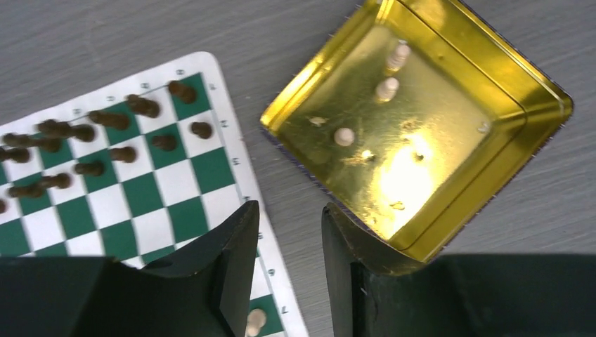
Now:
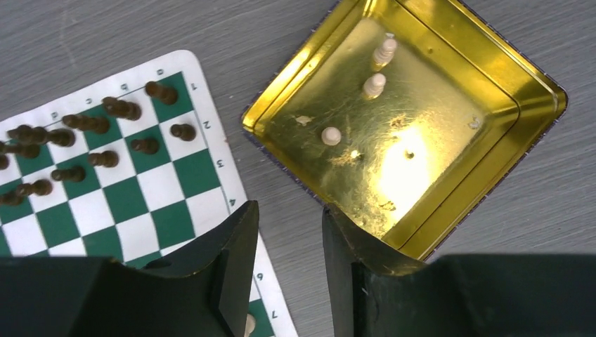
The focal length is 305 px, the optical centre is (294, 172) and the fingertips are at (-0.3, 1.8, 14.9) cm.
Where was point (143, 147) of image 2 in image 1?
[162, 143]
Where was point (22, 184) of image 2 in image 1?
[43, 177]
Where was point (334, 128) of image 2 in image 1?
[348, 129]
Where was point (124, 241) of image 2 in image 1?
[139, 234]
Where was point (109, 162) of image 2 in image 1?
[128, 158]
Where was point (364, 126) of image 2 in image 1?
[376, 128]
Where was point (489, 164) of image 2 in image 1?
[496, 167]
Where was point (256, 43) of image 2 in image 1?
[273, 46]
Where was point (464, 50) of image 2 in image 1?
[474, 57]
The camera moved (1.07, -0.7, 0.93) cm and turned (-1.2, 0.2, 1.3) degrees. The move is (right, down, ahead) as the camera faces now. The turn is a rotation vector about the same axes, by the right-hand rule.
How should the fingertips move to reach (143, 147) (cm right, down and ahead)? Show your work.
Same point in image 1: (162, 143)
Lens distortion: small
Without the rotation = (162, 143) rotated by (1.2, -0.2, -1.3) degrees = (160, 140)
Parallax in x = 160 - 143 = 17 px
Pixels from centre = 160 - 294 = -134 px
Depth = (focal length * move right - pixels from centre * move ahead) / parallax = (305 * 1.07 - (-134) * 0.93) / 17 = (326.35 - (-124.62)) / 17 = 450.97 / 17 = 26.5 cm
Right of the camera = (x - centre x) * depth / focal length = (143 - 294) * 26.5 / 305 = -13.1 cm
Down from the camera = (y - centre y) * depth / focal length = (147 - 172) * 26.5 / 305 = -2.2 cm
From the fingertips = (right, down, depth) - fingertips = (-13.1, -2.2, 26.5) - (-0.3, 1.8, 14.9) = (-12.8, -4.0, 11.6) cm
Is that point where the fingertips would close? no
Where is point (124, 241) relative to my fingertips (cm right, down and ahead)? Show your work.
Same point in image 1: (139, 234)
Lens distortion: small
Without the rotation = (139, 234) rotated by (1.2, -0.2, -1.3) degrees = (140, 231)
Parallax in x = 140 - 124 = 16 px
Pixels from centre = 140 - 294 = -154 px
Depth = (focal length * move right - pixels from centre * move ahead) / parallax = (305 * 1.07 - (-154) * 0.93) / 16 = (326.35 - (-143.22)) / 16 = 469.57 / 16 = 29.3 cm
Right of the camera: about -16.5 cm
Down from the camera: about 6.7 cm
From the fingertips = (right, down, depth) - fingertips = (-16.5, 6.7, 29.3) - (-0.3, 1.8, 14.9) = (-16.2, 4.9, 14.4) cm
Is that point where the fingertips would close? no
